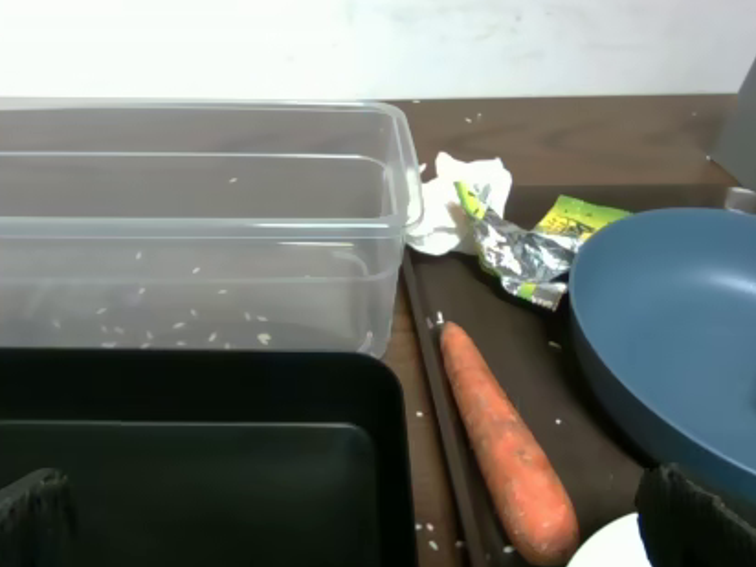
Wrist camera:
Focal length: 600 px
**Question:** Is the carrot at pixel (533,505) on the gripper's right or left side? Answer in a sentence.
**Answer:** To reach the carrot at pixel (533,505), the hand has to go right.

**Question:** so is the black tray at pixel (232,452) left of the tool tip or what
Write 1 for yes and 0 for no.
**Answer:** 1

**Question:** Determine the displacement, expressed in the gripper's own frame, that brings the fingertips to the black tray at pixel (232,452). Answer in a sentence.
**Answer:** Using the gripper's own axes, the move from the fingertips to the black tray at pixel (232,452) is 58mm to the left, 115mm down and 140mm forward.

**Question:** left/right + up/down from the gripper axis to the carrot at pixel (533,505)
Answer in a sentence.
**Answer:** To line the gripper up with the carrot at pixel (533,505) in its own frame, it should move 67mm to the right and 104mm down.

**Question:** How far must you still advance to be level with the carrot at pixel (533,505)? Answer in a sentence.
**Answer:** Counting only the direction the gripper points, the carrot at pixel (533,505) is ahead of the jaw tips by 98mm.

